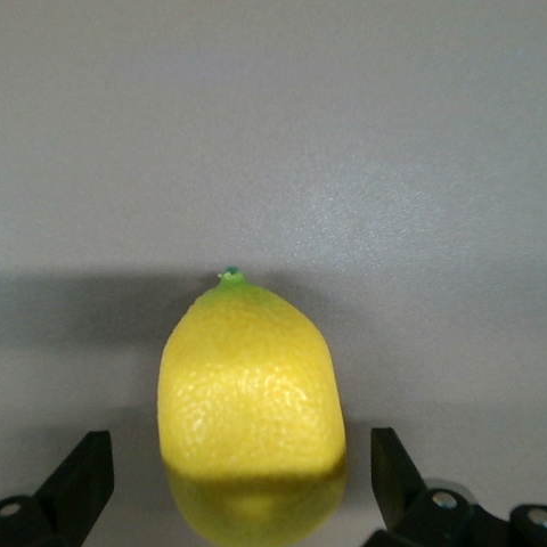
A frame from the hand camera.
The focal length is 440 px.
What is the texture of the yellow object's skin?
Dimpled and slightly bumpy
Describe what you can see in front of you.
A yellow lemon with a green tip rests on a plain grey surface between two black gripper fingers.
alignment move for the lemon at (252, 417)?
Right: 0.2in; up: 1.0in
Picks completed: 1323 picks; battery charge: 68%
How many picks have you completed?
1323 picks
